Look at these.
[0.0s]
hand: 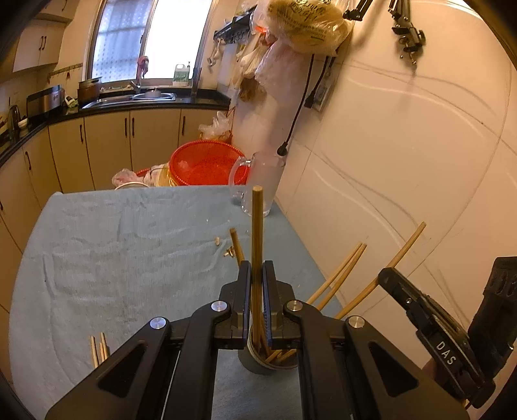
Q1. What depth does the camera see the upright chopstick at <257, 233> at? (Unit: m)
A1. 0.104 meters

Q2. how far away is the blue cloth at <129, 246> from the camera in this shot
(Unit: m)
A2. 0.340 meters

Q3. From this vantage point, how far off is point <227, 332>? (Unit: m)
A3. 0.067 meters

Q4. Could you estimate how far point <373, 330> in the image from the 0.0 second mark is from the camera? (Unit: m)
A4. 0.057 meters

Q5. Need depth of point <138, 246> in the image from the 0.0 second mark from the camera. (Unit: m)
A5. 0.349 meters

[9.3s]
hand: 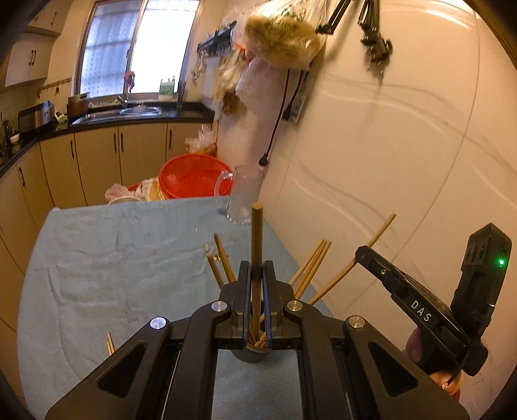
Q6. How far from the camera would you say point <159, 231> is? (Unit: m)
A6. 0.457 meters

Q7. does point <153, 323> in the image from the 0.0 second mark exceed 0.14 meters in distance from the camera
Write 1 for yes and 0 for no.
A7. 0

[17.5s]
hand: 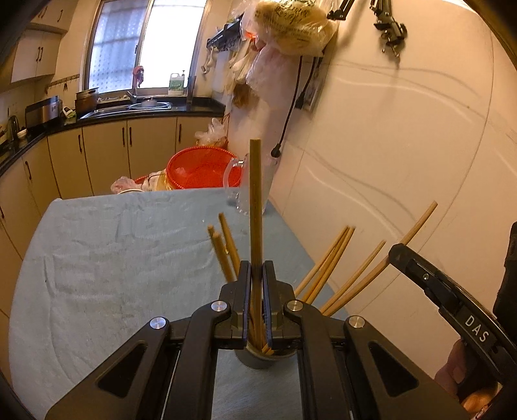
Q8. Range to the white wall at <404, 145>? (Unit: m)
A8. 0.301 meters

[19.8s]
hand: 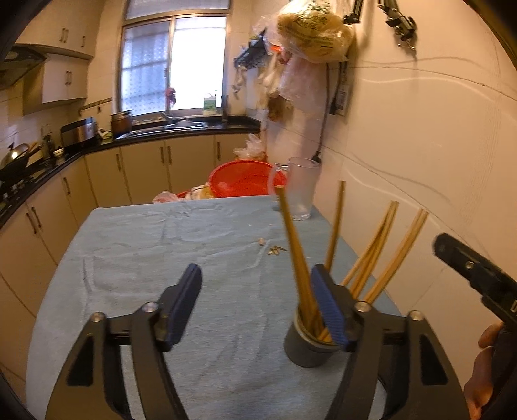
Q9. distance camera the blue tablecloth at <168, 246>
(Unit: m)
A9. 0.395 meters

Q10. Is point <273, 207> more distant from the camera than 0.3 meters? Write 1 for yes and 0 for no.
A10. 1

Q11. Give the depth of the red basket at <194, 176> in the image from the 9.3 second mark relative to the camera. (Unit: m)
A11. 0.971 meters

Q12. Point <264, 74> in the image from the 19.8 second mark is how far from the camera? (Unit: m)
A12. 0.974 meters

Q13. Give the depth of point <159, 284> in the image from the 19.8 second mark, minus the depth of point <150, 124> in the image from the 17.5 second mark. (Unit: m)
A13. -0.819 meters

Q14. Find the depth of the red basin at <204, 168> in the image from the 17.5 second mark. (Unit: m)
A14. 0.963 meters

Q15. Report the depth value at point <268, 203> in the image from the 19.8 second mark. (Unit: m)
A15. 0.581 meters

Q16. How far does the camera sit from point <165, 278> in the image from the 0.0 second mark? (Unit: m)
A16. 0.317 meters

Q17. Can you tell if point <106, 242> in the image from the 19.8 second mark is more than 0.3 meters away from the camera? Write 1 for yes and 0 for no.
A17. 1

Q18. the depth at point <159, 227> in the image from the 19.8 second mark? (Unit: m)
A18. 0.444 meters

